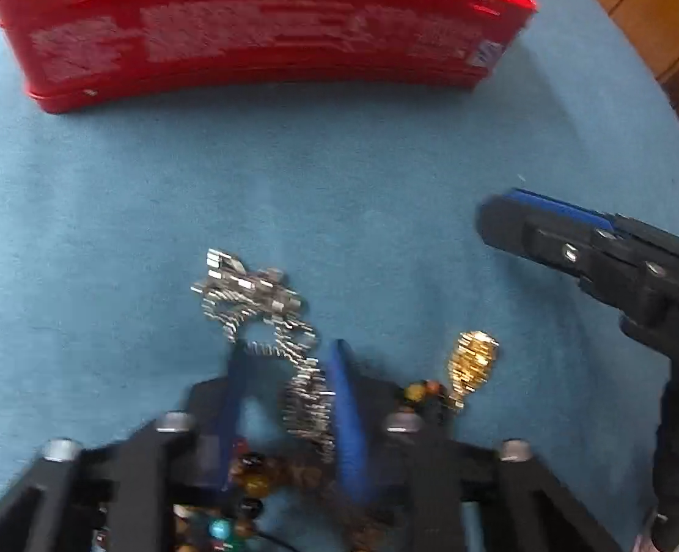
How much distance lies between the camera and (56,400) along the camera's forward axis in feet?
0.32

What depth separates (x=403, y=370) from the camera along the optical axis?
138 mm

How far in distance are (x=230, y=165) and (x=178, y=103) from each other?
4.0 centimetres

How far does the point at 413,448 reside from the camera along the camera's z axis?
2.98 inches

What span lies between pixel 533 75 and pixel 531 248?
7.88 inches

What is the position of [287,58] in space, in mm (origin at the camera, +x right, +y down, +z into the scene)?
(-20, -94, 142)

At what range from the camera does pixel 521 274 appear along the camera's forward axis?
170 mm

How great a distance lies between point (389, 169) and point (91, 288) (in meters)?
0.13

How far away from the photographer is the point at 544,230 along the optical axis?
114 mm

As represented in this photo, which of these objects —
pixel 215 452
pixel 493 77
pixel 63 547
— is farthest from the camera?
pixel 493 77

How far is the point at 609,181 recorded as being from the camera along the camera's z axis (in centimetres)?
22.8

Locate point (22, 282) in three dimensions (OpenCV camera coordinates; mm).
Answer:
(-114, 3, 101)

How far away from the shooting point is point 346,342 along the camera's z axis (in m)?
0.13

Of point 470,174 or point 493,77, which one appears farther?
point 493,77

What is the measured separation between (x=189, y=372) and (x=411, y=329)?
0.08 meters

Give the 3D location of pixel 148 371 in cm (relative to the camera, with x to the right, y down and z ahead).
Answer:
(-6.2, 3.2, 11.0)

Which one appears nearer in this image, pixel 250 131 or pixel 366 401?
pixel 366 401

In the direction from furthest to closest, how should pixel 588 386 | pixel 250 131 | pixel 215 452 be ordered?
pixel 588 386
pixel 250 131
pixel 215 452

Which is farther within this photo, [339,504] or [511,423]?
[511,423]

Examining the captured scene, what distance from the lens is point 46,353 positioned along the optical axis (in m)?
0.10

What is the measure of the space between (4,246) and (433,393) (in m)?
0.17

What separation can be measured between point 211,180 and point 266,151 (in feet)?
0.09

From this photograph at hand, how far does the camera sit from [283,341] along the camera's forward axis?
0.417 feet
